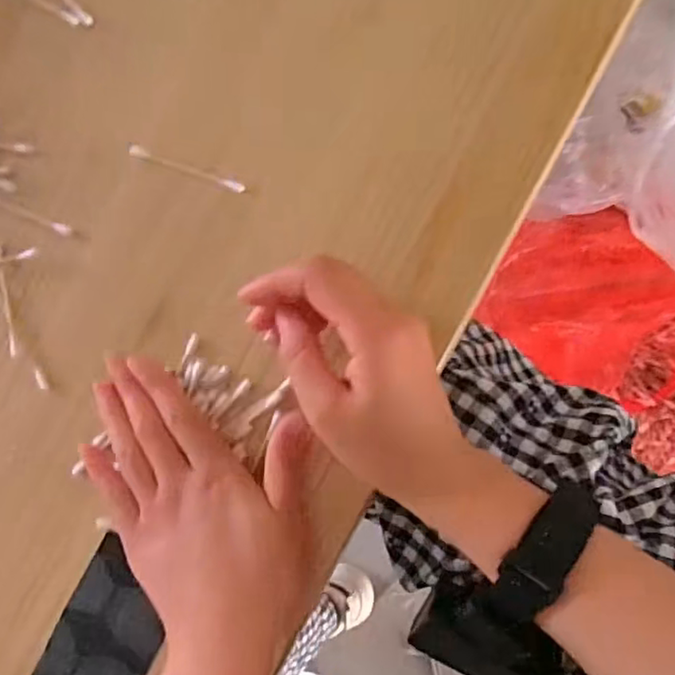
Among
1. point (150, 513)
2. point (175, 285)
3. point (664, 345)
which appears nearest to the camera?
point (150, 513)

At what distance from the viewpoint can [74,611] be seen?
1.196 ft

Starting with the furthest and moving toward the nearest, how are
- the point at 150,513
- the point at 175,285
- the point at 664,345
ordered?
the point at 664,345 > the point at 175,285 > the point at 150,513

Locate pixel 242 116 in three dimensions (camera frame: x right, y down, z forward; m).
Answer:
(-0.052, -0.121, 0.363)

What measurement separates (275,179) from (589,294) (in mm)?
459

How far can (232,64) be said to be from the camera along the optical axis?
0.369 meters

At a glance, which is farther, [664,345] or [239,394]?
[664,345]

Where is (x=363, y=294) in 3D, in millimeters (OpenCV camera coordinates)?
(11, -17, 269)

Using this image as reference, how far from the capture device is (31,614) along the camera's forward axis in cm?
37.2

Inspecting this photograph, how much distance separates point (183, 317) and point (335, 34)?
0.175 metres

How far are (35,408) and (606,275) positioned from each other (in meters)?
0.569

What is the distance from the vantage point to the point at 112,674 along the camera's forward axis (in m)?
0.358

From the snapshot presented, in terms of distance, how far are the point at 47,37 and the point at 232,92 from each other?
124 millimetres

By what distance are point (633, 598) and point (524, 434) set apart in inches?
3.93

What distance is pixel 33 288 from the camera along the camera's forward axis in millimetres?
383

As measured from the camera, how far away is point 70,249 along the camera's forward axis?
1.243ft

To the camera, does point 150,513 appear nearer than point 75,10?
Yes

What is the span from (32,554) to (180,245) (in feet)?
0.673

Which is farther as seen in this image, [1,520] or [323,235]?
[1,520]

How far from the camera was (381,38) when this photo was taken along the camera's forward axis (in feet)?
1.144

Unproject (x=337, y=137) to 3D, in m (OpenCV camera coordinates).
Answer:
(0.000, -0.106, 0.348)

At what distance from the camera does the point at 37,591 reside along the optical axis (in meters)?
0.372

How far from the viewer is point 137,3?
38.6 cm
